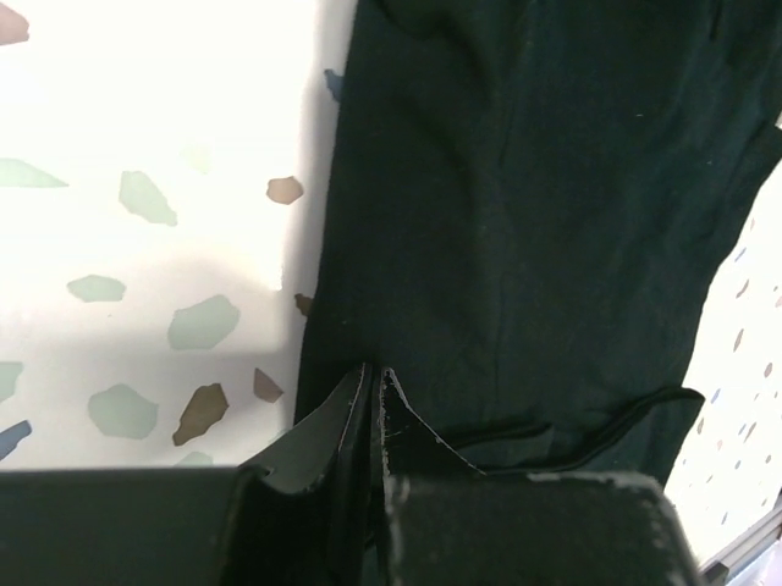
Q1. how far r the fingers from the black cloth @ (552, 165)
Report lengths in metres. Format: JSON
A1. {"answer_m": 0.106}

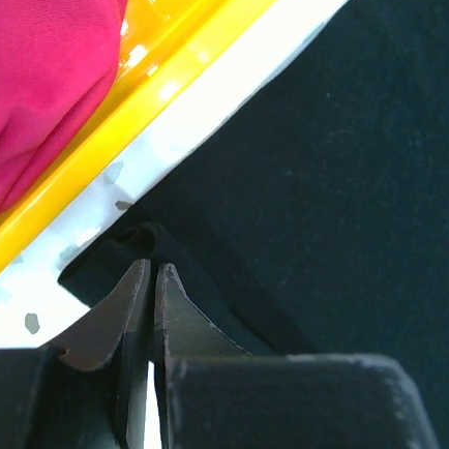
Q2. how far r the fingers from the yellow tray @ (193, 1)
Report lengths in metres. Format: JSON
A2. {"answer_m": 0.123}

